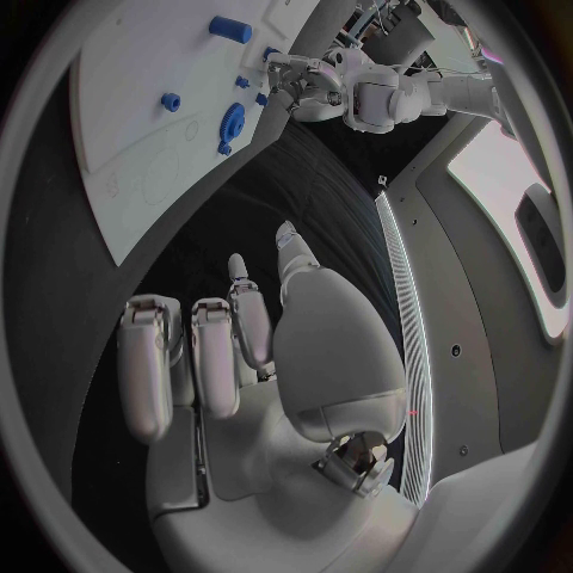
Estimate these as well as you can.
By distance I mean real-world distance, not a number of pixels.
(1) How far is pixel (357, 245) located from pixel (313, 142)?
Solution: approx 163 cm
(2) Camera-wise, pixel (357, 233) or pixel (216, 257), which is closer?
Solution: Pixel (216, 257) is nearer.
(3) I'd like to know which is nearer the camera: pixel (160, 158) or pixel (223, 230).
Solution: Should be pixel (160, 158).
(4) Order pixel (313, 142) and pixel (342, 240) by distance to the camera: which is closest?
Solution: Pixel (342, 240) is nearer.
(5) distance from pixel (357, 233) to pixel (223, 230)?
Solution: The distance is about 128 cm.
